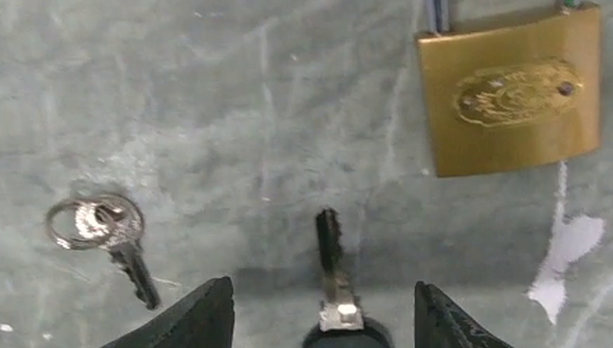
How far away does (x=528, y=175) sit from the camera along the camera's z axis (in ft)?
0.468

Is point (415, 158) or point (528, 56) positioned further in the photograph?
point (415, 158)

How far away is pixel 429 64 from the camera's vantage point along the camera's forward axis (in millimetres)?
123

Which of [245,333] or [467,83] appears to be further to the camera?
[245,333]

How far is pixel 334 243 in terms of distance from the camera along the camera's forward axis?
0.151 meters

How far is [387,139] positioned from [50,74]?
0.250ft

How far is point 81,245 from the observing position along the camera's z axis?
6.06 inches

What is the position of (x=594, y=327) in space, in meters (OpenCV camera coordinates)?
(0.080, 0.043, 0.159)

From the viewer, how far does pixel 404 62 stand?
133 millimetres

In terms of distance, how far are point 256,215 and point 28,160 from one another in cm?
5.5

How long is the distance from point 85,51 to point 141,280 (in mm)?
58

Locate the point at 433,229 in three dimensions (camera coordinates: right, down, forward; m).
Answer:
(0.032, 0.014, 0.150)

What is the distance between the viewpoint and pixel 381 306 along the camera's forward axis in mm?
159

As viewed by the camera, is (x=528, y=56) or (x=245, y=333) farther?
(x=245, y=333)

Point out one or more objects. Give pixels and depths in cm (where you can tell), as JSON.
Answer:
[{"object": "ring", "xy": [111, 229]}, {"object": "brass padlock", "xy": [510, 94], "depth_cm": 12.3}]

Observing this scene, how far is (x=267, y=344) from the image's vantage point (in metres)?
0.166

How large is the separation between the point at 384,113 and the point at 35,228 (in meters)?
0.091

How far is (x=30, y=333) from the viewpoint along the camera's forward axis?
167 mm
